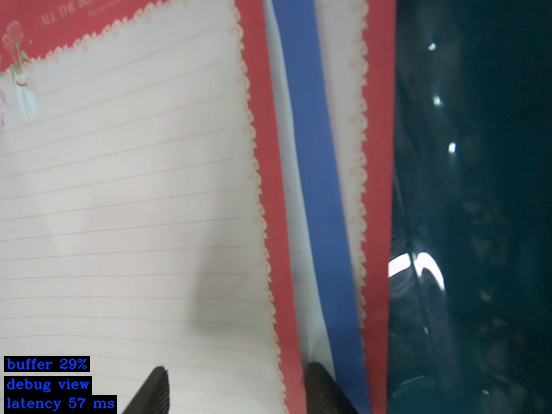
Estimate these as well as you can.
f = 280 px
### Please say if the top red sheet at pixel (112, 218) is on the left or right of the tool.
left

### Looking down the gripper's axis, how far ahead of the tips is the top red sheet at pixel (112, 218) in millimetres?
38

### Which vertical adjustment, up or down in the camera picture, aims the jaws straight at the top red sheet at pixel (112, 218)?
up

